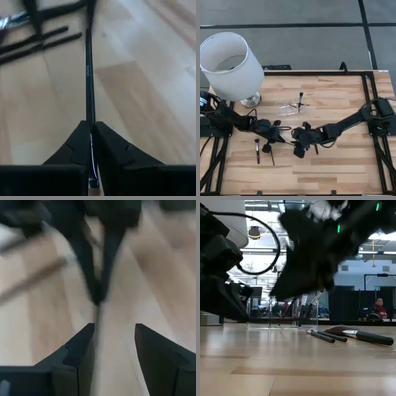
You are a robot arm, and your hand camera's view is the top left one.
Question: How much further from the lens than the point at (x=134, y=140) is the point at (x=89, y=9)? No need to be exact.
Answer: Approx. 105 millimetres

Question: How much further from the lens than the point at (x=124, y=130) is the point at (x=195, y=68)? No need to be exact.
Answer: Approx. 54 millimetres

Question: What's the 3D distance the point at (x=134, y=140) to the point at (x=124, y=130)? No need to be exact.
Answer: Approx. 10 millimetres

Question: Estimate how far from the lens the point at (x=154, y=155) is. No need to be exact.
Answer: Approx. 136 millimetres

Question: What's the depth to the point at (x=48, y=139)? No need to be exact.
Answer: Approx. 131 millimetres

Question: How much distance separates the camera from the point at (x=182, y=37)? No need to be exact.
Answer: Approx. 231 millimetres

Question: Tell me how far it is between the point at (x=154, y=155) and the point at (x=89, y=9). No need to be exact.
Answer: Approx. 206 millimetres

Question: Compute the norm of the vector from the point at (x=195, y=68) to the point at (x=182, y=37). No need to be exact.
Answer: Approx. 55 millimetres

